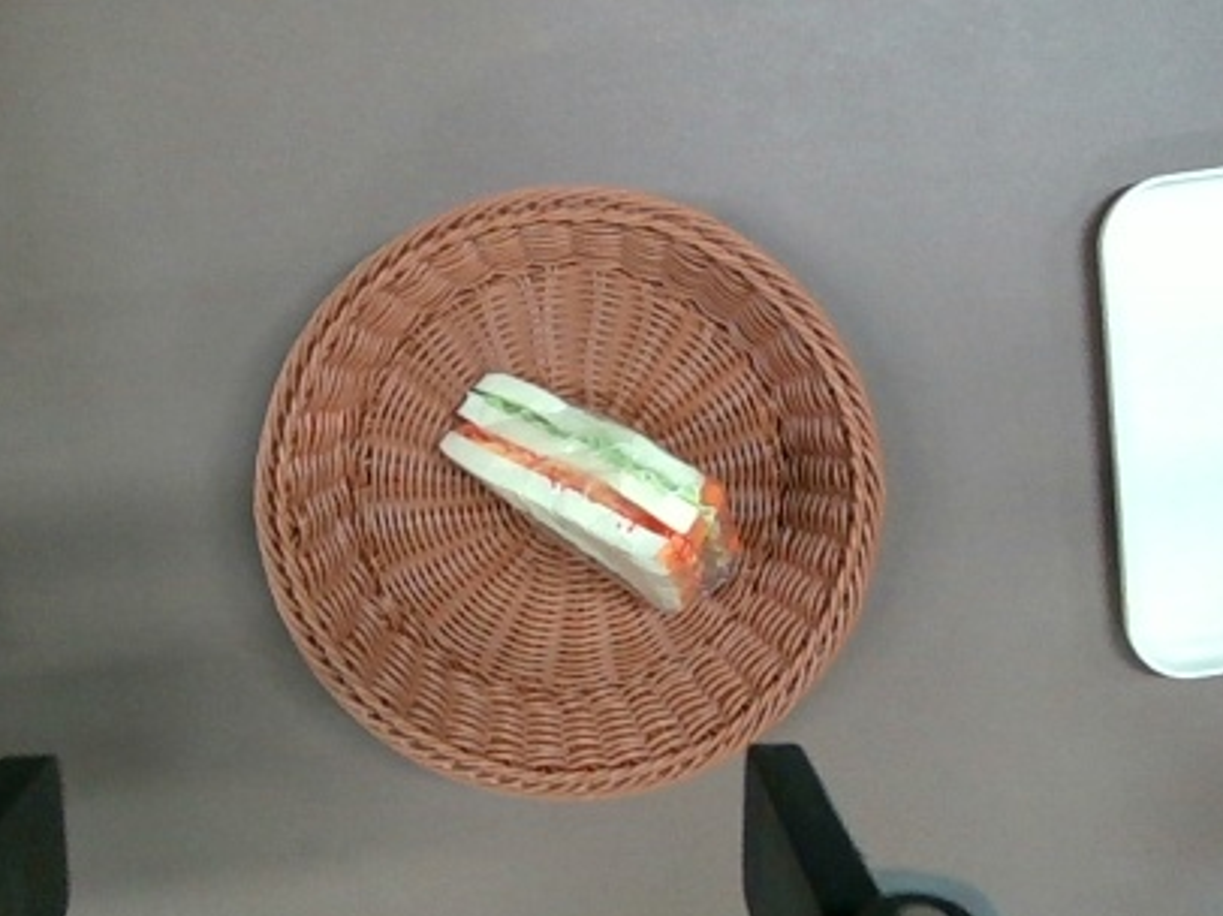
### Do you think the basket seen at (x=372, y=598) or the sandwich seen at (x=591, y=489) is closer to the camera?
The sandwich is nearer the lens.

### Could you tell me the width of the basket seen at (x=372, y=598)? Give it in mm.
295 mm, roughly.

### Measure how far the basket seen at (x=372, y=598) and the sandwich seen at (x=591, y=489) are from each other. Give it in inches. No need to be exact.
roughly 6 in

